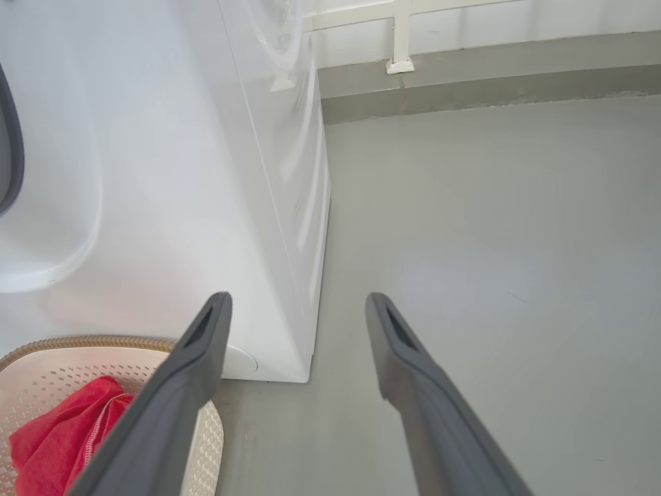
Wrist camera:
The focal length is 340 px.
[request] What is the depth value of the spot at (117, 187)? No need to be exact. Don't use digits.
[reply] two hundred twenty-two millimetres
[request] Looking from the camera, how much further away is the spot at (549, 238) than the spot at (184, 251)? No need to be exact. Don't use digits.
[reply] three hundred sixty-six millimetres
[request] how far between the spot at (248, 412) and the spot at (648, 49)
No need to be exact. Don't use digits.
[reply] one thousand three hundred forty-four millimetres
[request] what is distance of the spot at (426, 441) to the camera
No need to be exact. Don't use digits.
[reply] sixty-six millimetres
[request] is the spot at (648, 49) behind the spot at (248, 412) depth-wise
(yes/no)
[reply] yes
